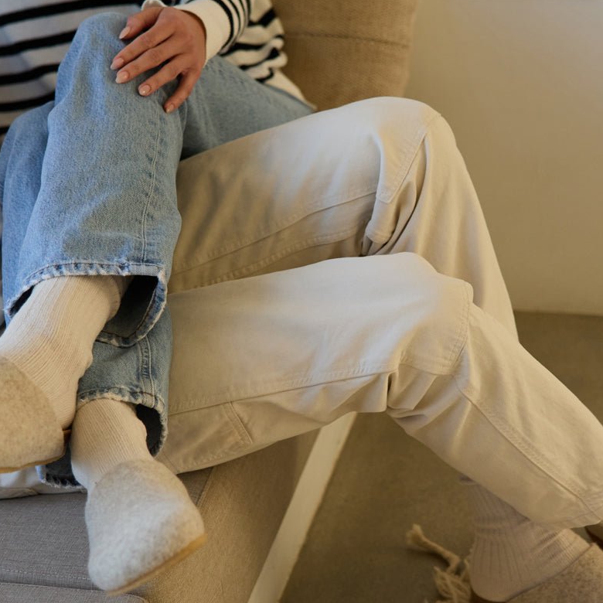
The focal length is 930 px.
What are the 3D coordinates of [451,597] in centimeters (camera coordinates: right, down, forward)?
(20, 39, 121)

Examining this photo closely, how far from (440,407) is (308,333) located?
15 cm

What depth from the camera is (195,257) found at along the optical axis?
3.51ft

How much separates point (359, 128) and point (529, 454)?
1.29 ft

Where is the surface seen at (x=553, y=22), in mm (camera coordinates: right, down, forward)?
(416, -462, 1559)

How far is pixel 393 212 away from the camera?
3.38ft

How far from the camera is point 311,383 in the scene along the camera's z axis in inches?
35.4

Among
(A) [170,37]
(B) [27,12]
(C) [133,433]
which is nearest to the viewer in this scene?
(C) [133,433]

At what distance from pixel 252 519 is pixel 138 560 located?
0.36 meters

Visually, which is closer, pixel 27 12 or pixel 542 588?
pixel 542 588

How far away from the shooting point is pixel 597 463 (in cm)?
94

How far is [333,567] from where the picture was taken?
1303 millimetres

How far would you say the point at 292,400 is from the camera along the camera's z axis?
2.98ft

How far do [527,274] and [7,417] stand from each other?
1.28m

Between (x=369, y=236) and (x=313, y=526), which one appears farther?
(x=313, y=526)

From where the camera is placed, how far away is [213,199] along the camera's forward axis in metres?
1.08

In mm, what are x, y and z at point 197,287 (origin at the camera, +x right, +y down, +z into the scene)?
(-116, -15, 1037)

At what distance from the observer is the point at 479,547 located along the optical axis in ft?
3.66

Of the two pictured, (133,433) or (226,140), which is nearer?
(133,433)

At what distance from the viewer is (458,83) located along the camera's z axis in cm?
166

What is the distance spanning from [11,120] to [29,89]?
58mm

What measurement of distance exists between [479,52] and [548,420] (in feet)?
2.91

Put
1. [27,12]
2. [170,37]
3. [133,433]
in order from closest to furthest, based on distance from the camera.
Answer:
1. [133,433]
2. [170,37]
3. [27,12]
